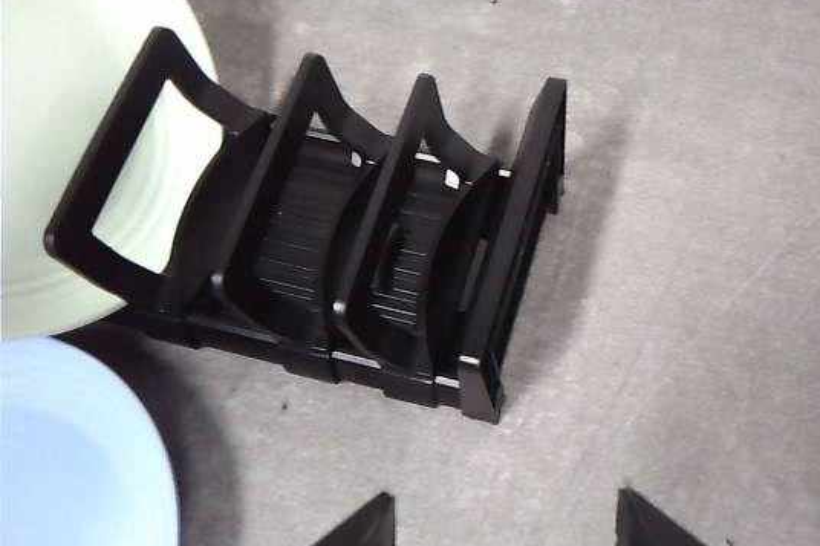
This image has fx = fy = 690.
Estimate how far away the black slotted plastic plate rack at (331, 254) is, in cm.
29.4
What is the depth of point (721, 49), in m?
0.35
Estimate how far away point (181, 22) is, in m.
0.32
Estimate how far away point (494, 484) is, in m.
0.29
